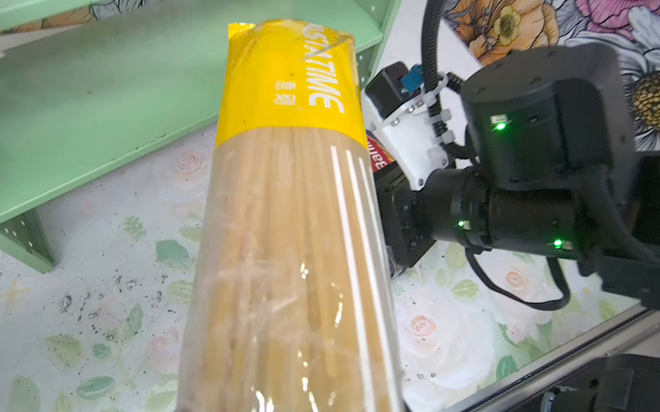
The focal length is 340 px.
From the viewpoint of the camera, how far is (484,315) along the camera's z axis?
18.01 inches

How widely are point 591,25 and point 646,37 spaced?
73 millimetres

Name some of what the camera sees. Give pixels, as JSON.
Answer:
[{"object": "yellow bag", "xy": [292, 220]}]

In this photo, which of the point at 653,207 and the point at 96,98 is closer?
the point at 653,207

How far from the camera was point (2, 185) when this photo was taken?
0.274 m

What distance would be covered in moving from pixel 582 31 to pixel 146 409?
78.6 centimetres

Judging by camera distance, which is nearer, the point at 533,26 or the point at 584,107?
the point at 584,107

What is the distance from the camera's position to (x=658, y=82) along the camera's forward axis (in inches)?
20.93

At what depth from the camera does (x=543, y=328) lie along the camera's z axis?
1.534 feet

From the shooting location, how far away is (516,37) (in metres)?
0.680

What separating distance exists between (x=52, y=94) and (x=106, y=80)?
0.055m

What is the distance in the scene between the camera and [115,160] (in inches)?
12.15

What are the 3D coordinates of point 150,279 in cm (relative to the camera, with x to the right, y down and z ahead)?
(-21.6, 8.2, 38.6)

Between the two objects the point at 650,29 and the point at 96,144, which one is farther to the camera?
the point at 650,29

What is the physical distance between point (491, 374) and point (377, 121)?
32.6cm

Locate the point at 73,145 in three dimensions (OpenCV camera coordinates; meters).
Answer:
(-0.252, -0.055, 0.304)

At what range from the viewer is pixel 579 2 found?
0.577 metres

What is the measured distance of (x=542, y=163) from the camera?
0.202 metres
